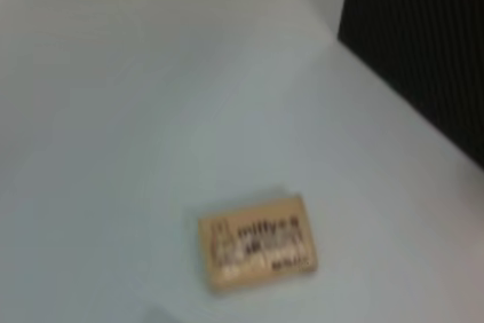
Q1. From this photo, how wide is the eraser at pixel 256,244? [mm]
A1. about 21 millimeters

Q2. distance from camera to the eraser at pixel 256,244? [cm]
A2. about 19.2 centimeters

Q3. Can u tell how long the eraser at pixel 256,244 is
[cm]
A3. about 3.0 centimeters

